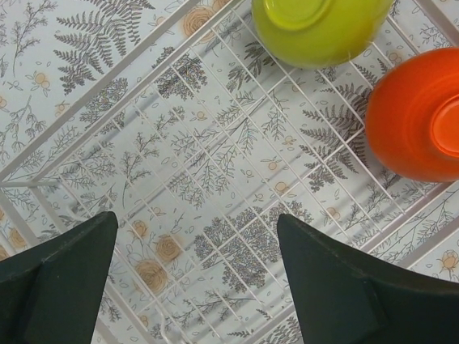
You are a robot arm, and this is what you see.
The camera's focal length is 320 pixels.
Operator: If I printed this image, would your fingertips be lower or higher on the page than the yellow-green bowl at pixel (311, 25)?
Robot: lower
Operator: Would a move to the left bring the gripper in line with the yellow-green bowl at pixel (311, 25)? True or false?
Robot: false
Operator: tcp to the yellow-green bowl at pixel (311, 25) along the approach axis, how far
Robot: 15.7cm
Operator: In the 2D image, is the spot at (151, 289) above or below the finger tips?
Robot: below
